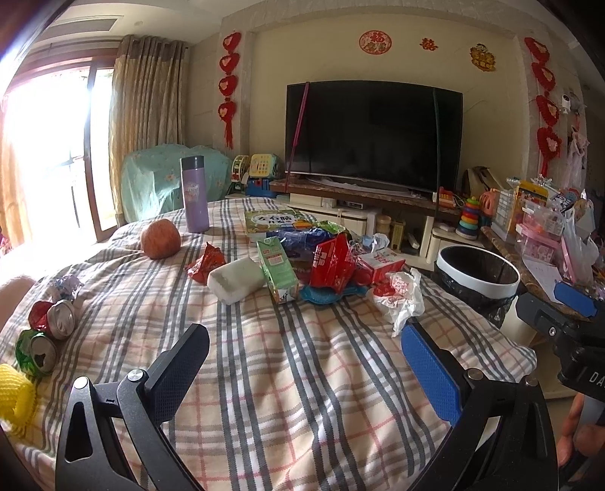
If a robot that mixes up left and right were told to grab the one on the left in this view, which of the purple flask or the blue plastic lid would it grab?
A) the purple flask B) the blue plastic lid
B

To tow the orange-red fruit at <161, 238> over to the green book, which way should the robot drag it, left or right?
A) left B) right
B

In the camera image, the blue plastic lid is present on which side of the white block at <235, 280>: right or left?
A) right B) left
A

